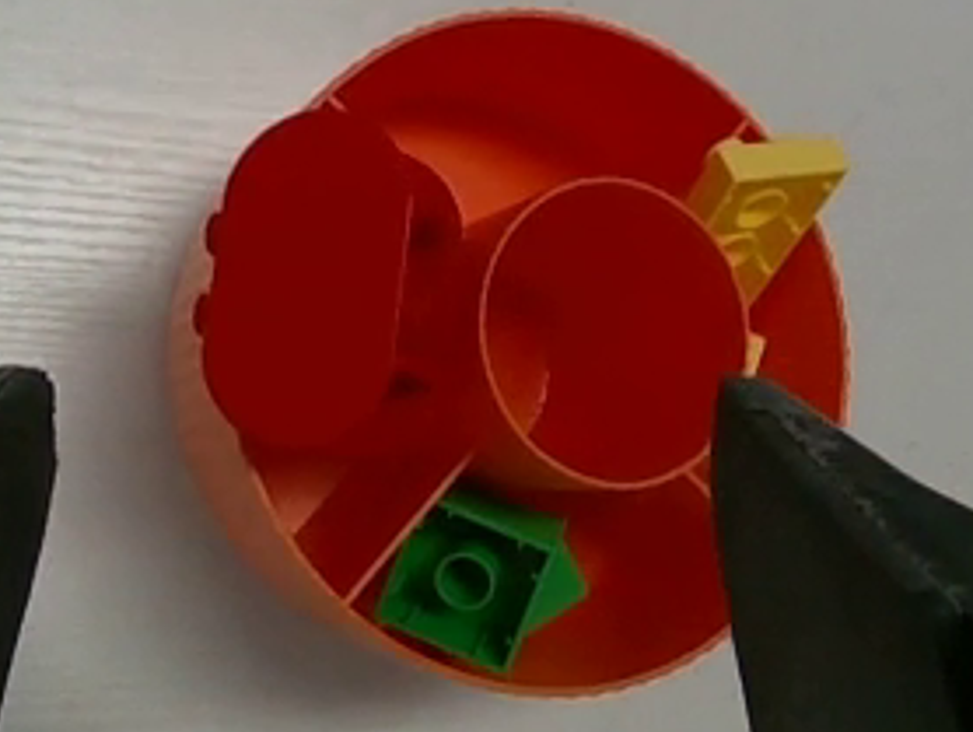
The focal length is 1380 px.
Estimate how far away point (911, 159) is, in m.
0.462
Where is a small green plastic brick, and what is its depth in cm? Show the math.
Pixel: (488, 572)
Edges: (452, 656), (519, 513)
Span in the image = √((519 − 452)² + (656 − 513)²) = 158 px
Actual span ≈ 3.5 cm
Distance = focal length × actual span ÷ span in the image = 1380 × 3.5 ÷ 158 = 30.6 cm
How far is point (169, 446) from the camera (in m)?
0.357
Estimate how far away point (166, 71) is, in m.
0.373
